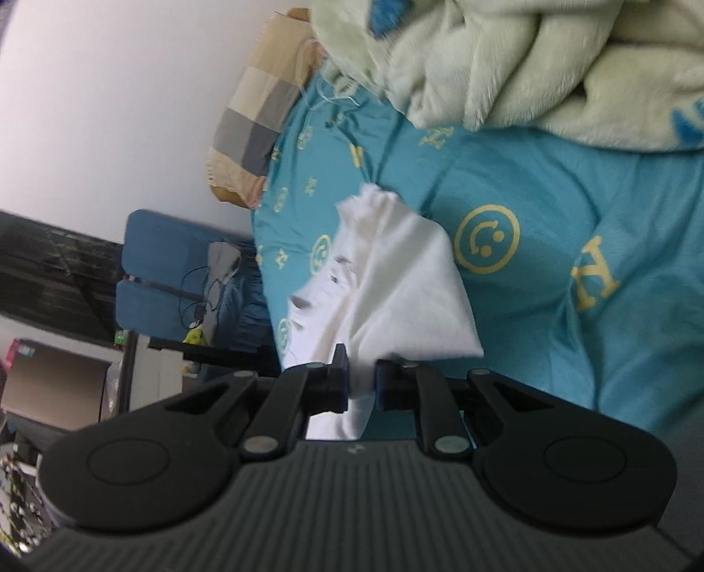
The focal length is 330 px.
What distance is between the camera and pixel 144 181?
1186 millimetres

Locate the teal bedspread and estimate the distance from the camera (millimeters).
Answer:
[571,198], 242 millimeters

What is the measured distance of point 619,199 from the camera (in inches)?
7.52

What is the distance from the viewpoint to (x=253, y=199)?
3.544 ft

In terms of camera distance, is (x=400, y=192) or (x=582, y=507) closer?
(x=582, y=507)

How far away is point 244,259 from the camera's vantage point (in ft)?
4.10

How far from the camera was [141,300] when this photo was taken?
138.7 cm

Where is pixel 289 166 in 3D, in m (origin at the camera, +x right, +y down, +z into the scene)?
(-0.189, -0.295, 0.861)

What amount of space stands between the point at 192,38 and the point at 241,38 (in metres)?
0.20

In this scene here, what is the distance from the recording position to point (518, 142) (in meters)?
0.31

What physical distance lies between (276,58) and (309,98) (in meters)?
0.25

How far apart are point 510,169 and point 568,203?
0.09m

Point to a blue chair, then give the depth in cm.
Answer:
[163,273], 140.8 cm

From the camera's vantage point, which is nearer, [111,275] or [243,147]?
[243,147]

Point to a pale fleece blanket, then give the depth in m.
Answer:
(505, 66), 0.186 m

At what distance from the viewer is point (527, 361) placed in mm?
238

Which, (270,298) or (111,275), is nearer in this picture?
(270,298)

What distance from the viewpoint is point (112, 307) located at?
5.127 ft

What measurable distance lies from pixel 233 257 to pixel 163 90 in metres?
0.78

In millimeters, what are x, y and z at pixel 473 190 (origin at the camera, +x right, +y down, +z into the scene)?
(128, -92, 339)
